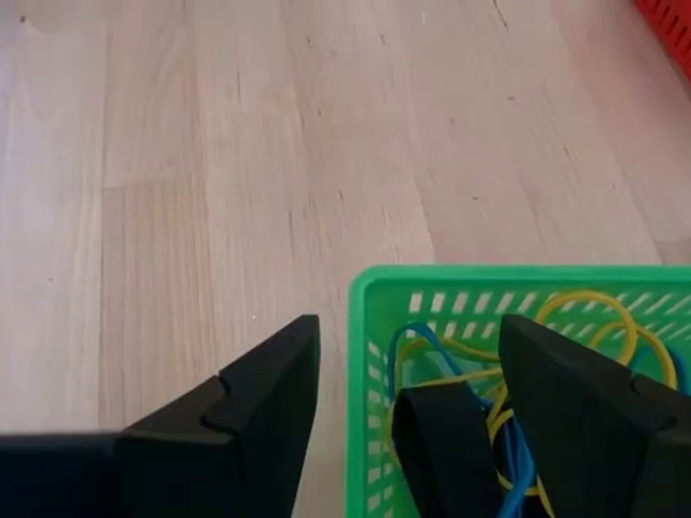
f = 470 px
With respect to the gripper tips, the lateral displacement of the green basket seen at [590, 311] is 0.060 meters right.
